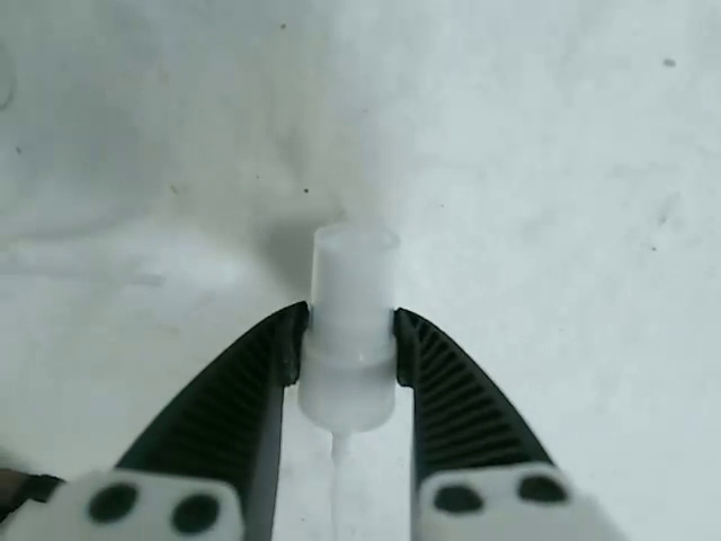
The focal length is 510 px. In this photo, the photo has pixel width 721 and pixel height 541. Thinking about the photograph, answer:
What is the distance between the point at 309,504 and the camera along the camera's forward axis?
0.597ft

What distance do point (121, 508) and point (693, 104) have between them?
13.7cm

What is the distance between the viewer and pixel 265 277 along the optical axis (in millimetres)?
140

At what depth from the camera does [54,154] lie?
125 millimetres

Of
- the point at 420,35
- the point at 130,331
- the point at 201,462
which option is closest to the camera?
the point at 201,462

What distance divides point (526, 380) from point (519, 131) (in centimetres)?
7.5

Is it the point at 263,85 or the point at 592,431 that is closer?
the point at 263,85

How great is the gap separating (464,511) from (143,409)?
127 mm

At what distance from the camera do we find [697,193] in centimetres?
12.5

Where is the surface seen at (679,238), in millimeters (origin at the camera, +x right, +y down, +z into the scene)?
(79, -8, 131)

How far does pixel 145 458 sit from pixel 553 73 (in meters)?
0.112

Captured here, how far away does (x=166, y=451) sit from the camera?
0.280 ft

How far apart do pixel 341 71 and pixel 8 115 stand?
81 mm

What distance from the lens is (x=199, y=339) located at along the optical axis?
0.151m

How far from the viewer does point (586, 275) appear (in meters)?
0.136

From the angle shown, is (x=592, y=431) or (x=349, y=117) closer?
(x=349, y=117)

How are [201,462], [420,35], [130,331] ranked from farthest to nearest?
[130,331], [420,35], [201,462]

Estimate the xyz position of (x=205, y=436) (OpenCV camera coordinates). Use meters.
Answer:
(-0.029, 0.029, 0.089)

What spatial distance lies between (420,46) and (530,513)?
0.093 meters

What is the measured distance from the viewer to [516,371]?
0.498 ft

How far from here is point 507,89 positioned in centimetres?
11.5

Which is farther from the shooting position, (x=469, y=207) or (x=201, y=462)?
(x=469, y=207)

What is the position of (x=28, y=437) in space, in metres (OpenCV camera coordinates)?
(-0.118, 0.057, 0.174)
